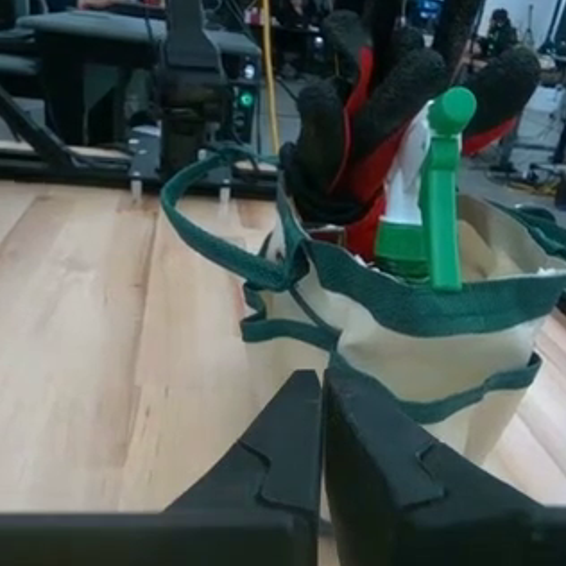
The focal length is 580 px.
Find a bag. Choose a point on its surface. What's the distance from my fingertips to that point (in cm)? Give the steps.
Where the fingertips would meet: pixel (325, 392), depth: about 10.9 cm
Bag: pixel (441, 344), depth: about 21.6 cm
Ahead = object depth - fingertip depth = 21.6 - 10.9 = 10.7 cm
Right of the fingertips: about 5.4 cm
Down from the fingertips: about 0.1 cm
Distance = sqrt(ahead^2 + right^2 + down^2) = sqrt(10.7^2 + 5.4^2 + 0.1^2) = 12.0 cm
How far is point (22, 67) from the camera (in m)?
1.109
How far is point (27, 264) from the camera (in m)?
0.509
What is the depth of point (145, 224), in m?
0.627
